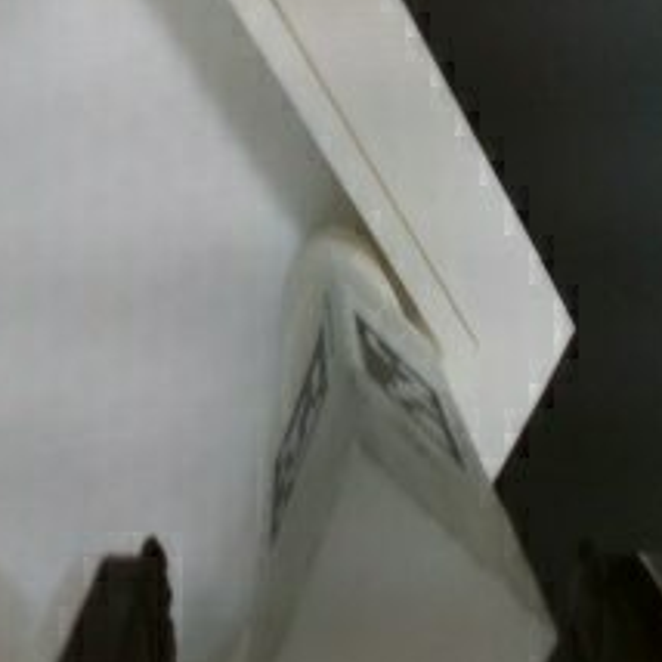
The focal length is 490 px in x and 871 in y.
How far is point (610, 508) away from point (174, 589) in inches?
6.16

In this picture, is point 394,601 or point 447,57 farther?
point 447,57

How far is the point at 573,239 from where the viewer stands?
16.1 centimetres

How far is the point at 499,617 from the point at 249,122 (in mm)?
107

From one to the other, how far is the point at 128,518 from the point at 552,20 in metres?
0.159

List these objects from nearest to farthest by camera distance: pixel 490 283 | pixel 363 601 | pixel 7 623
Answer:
pixel 363 601 → pixel 490 283 → pixel 7 623

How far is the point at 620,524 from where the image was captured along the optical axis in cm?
18.2

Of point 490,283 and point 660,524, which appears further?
point 660,524

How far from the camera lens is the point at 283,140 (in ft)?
0.474

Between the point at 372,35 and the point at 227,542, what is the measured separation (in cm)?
10.1

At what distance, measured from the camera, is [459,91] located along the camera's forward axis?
0.489 feet

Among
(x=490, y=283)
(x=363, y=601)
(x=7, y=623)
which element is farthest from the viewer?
(x=7, y=623)

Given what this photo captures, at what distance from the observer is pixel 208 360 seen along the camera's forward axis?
0.153 metres

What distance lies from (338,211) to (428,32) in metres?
0.040

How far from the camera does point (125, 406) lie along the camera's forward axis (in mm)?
152

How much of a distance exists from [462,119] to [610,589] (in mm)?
73

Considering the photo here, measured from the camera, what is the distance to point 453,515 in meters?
0.064

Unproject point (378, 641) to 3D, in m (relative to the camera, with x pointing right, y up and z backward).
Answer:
(0.006, -0.022, -0.061)

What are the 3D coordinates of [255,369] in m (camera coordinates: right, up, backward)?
(-0.024, -0.007, -0.154)

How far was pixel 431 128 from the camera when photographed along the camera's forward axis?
12.3 cm

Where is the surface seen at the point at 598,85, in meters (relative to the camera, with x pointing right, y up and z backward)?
(0.084, 0.044, -0.154)

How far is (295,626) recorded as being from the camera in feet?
0.197
